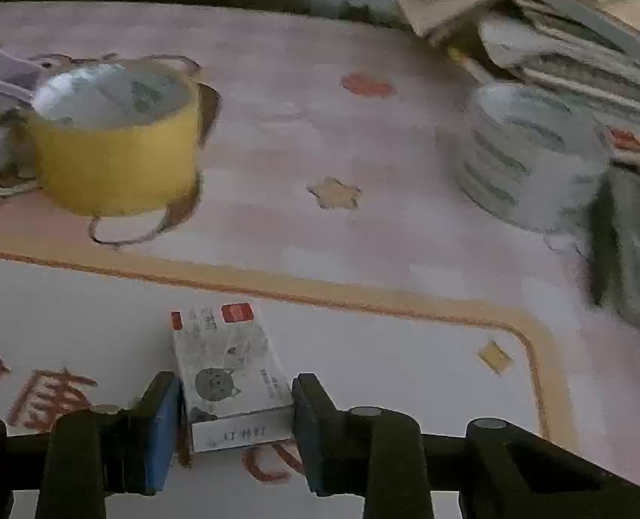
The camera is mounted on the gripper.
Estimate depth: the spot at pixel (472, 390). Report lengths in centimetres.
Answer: 19.5 centimetres, roughly.
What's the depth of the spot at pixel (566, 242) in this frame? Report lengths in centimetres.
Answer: I'd say 26.8 centimetres.
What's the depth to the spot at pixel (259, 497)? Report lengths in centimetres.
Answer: Maybe 15.6 centimetres.
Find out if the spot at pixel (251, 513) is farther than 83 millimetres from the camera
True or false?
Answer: True
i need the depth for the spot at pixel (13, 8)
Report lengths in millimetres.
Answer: Around 464 millimetres.
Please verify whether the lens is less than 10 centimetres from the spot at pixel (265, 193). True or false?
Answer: False
